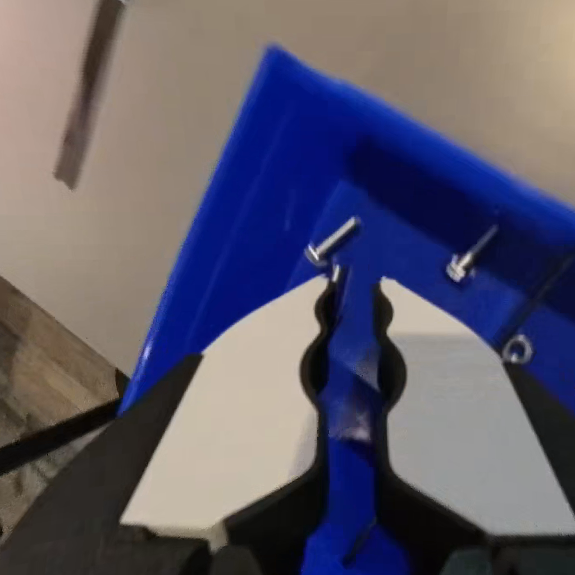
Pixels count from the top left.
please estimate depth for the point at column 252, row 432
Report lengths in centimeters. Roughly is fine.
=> 8 cm.
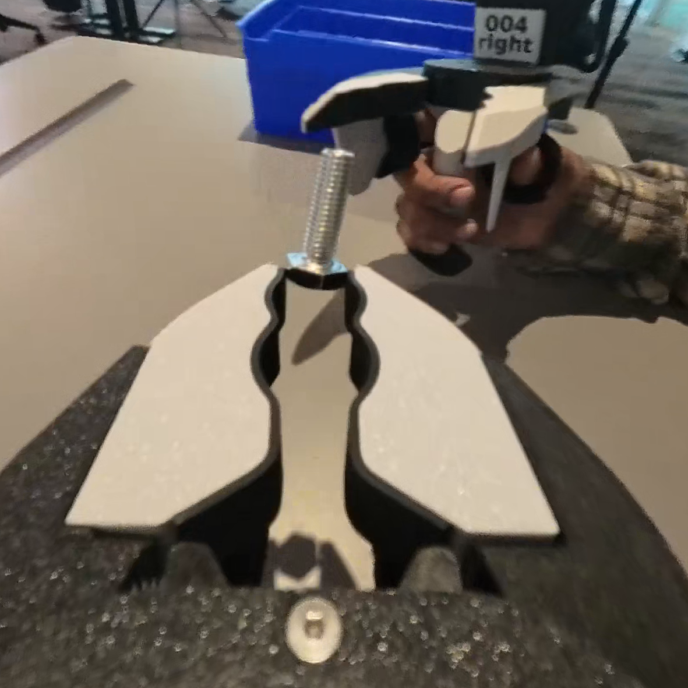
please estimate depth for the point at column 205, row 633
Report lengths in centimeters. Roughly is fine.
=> 5 cm.
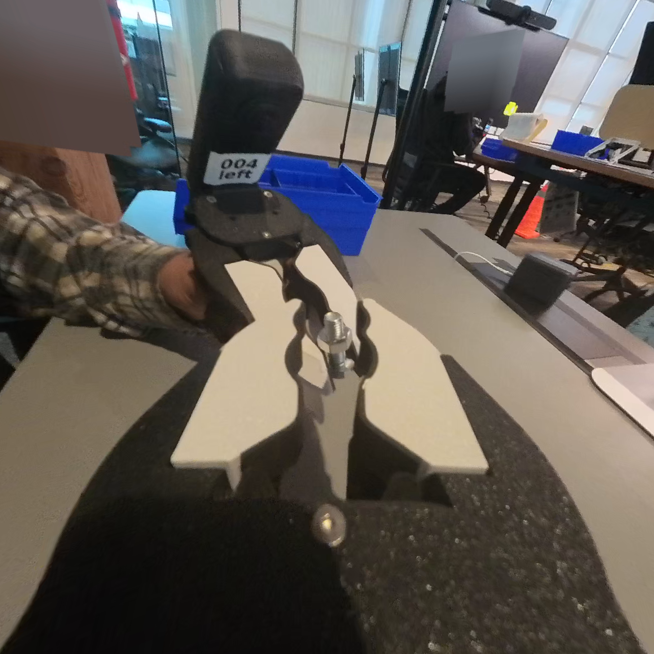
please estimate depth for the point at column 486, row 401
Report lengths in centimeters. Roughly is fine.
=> 8 cm.
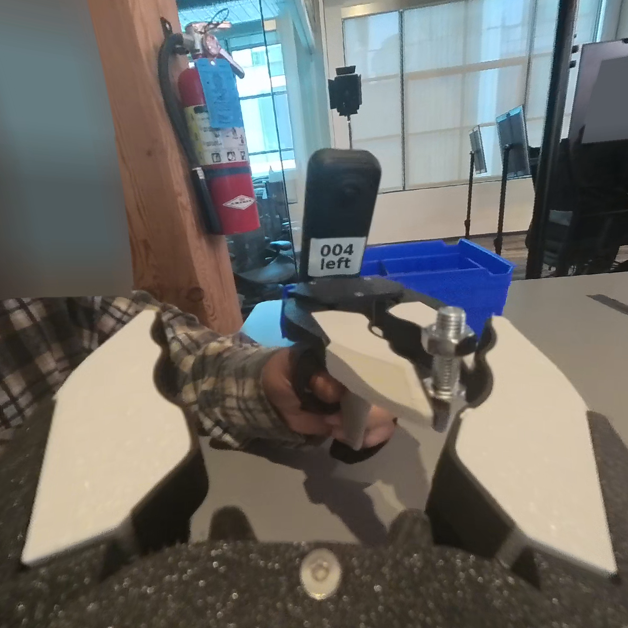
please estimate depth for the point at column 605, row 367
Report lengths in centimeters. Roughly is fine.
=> 37 cm.
